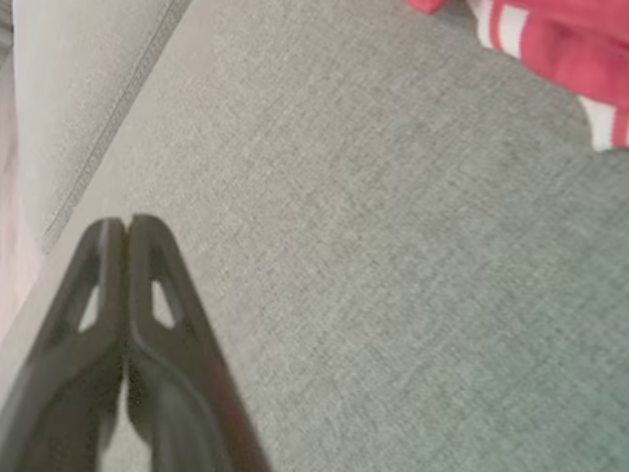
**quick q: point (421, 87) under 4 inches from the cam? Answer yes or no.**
No.

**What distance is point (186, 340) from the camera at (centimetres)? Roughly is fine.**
8 centimetres.

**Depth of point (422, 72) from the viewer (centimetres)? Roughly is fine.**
21 centimetres.

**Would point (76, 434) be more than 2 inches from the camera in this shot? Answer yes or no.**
Yes.

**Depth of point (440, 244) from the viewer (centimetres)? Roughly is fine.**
19 centimetres.

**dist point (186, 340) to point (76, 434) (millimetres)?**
17 millimetres.

